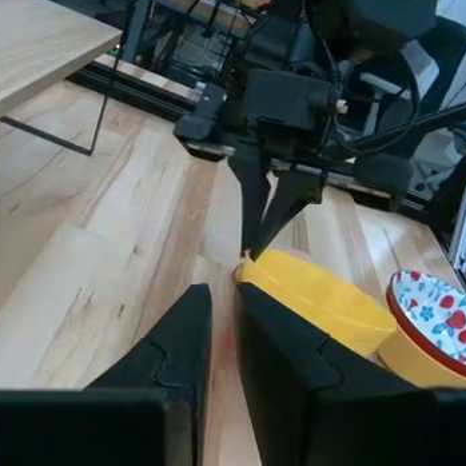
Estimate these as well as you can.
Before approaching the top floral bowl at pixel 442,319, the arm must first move 25.1 centimetres to the right and 18.0 centimetres down.
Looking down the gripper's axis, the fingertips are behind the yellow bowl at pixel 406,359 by 21.9 centimetres.
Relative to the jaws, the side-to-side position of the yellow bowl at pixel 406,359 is 18.2 centimetres to the right.
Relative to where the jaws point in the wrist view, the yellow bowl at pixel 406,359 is 17.9 centimetres down.
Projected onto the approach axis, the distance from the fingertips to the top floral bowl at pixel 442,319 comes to 28.5 centimetres.
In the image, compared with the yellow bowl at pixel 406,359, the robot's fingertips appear higher.
